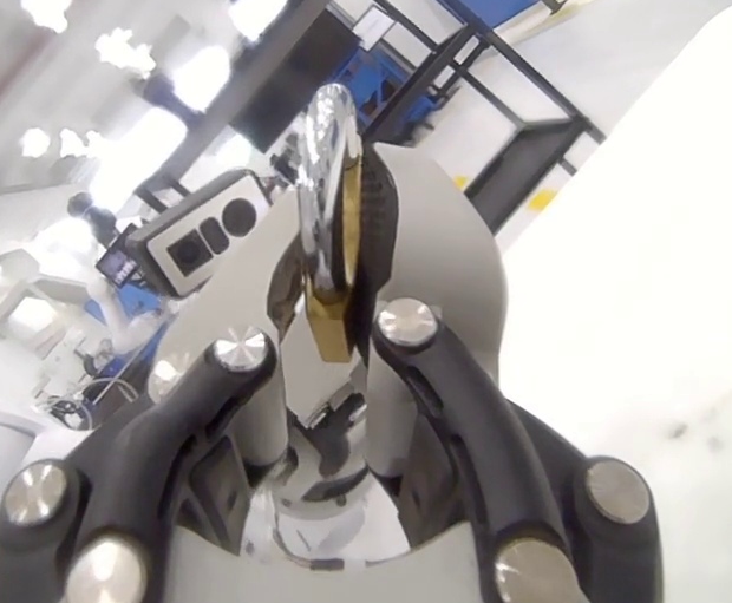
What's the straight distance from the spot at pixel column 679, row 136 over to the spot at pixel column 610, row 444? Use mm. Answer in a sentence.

The spot at pixel column 610, row 444 lies at a distance from the spot at pixel column 679, row 136 of about 299 mm.

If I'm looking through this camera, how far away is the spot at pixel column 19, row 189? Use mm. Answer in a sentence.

The spot at pixel column 19, row 189 sits 5093 mm from the camera.

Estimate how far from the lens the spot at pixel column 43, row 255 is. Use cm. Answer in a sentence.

In this image, the depth of the spot at pixel column 43, row 255 is roughly 517.1 cm.

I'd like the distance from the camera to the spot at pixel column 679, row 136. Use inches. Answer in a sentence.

The spot at pixel column 679, row 136 is at a depth of 19.4 in.

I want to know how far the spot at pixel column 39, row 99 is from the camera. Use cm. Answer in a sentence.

Measured from the camera, the spot at pixel column 39, row 99 is 446.5 cm away.

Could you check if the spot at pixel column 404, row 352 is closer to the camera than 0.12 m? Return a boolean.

True

